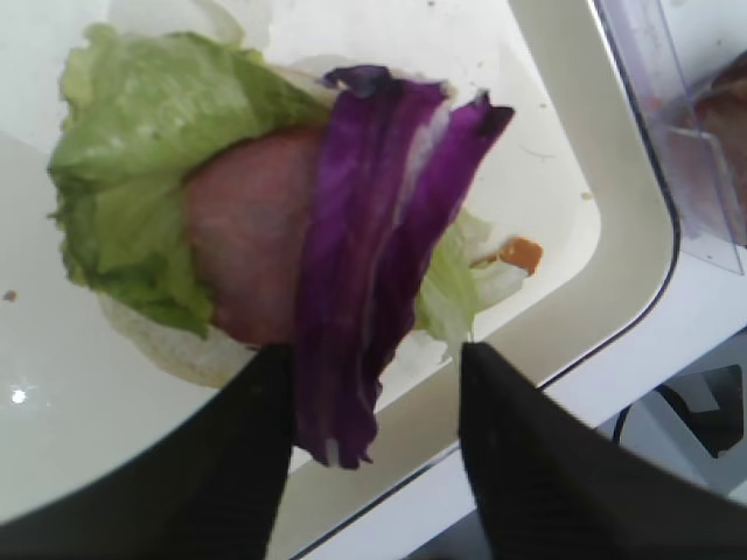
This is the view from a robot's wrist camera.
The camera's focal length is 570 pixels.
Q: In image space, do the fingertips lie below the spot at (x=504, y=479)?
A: No.
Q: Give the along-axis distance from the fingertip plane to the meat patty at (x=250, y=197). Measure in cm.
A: About 2.9 cm.
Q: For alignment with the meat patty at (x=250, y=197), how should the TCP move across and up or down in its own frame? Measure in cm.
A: 3.0 cm to the left and 3.3 cm up.
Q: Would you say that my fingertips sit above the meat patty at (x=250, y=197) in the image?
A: No.
